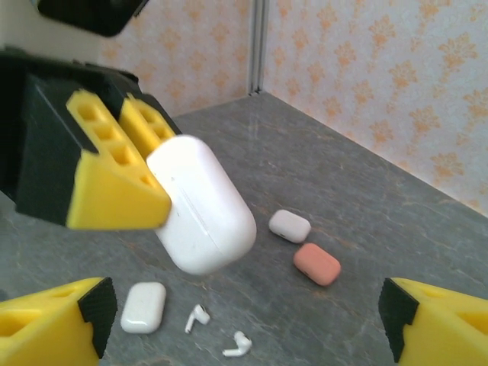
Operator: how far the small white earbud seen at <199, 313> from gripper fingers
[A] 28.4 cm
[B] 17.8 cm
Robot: A
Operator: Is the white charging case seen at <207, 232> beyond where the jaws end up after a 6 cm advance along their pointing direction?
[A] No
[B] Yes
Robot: A
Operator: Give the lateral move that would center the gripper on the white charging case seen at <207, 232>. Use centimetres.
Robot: 1.7 cm left
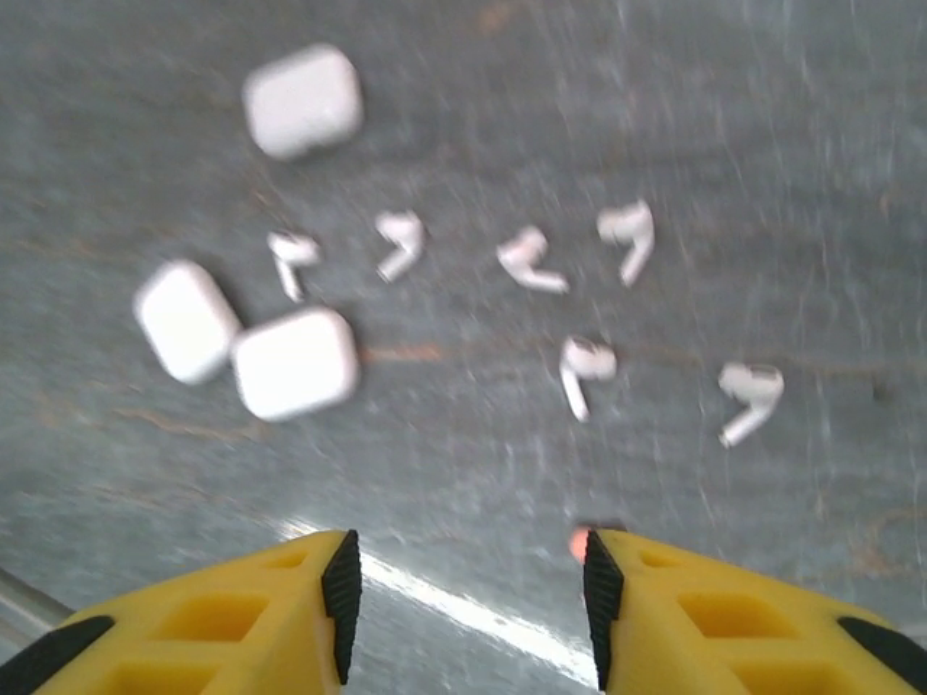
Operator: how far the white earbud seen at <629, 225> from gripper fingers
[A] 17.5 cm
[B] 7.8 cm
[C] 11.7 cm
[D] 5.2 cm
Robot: A
